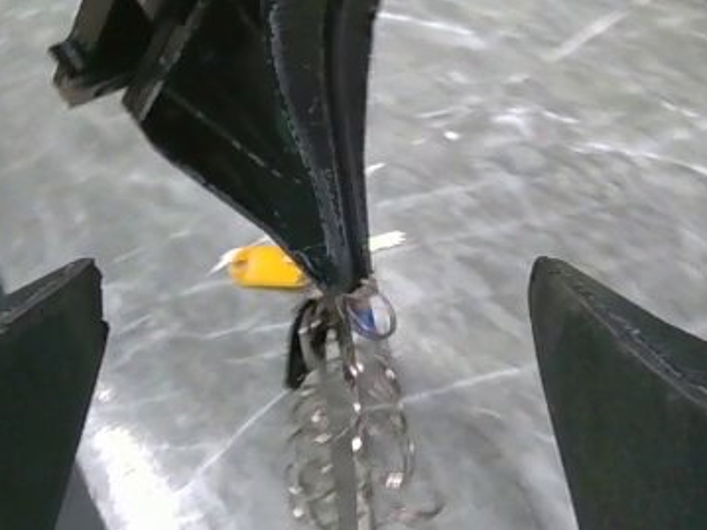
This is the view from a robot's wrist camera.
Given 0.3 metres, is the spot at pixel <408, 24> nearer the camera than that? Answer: no
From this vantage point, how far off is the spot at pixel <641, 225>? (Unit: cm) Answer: 39.5 centimetres
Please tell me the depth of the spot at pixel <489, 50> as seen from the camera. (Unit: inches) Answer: 18.1 inches
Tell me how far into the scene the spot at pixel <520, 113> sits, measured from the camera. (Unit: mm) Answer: 437 millimetres
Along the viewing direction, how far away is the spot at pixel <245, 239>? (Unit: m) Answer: 0.423 metres
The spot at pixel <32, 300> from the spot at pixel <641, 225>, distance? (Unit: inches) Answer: 13.4 inches
